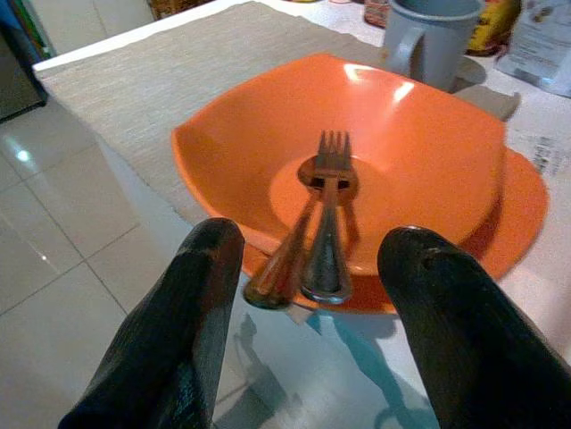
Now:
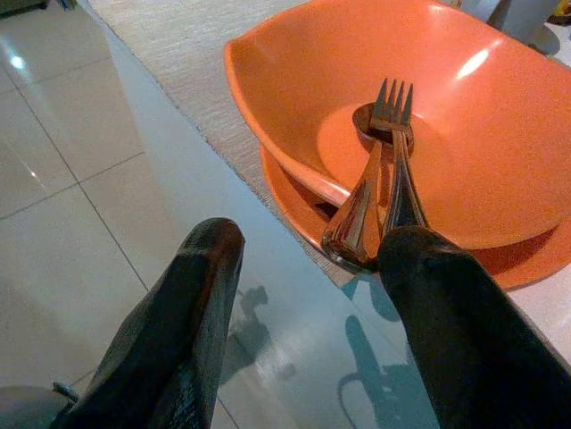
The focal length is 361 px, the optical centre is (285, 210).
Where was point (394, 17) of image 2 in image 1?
[320, 80]
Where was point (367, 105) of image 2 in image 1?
[310, 159]
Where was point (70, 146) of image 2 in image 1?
[76, 225]
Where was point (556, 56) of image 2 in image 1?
[484, 85]
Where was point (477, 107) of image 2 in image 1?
[404, 144]
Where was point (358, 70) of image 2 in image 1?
[296, 129]
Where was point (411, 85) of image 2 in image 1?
[347, 133]
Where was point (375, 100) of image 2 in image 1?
[316, 153]
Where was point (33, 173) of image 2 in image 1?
[43, 257]
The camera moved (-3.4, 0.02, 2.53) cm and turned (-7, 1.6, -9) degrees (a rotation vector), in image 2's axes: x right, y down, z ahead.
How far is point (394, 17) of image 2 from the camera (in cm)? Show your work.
In image 1: (320, 80)
Lens distortion: small
With the camera's turn undone = (320, 80) rotated by (7, -1.6, 9) degrees = (336, 35)
Parallax in x = 336 - 394 = -58 px
Pixels from centre = 336 - 285 = 51 px
Depth = (focal length * move right - pixels from centre * move ahead) / parallax = (361 * (-3.4) - 51 * 2.53) / (-58) = (-1227.4 - 129.03) / (-58) = -1356.43 / (-58) = 23.4 cm
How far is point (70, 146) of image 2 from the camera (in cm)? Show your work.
In image 1: (76, 225)
Lens distortion: small
With the camera's turn undone = (76, 225) rotated by (7, -1.6, 9) degrees = (64, 146)
Parallax in x = 64 - 70 = -6 px, too small to triangulate
Depth ~ 111.3 cm
